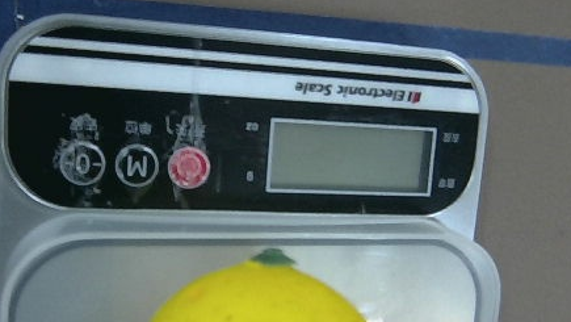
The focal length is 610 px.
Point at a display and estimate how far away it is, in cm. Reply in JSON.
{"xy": [315, 158], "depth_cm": 18.2}
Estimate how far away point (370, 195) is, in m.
0.19
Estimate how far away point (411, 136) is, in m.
0.19
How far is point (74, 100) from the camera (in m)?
0.16
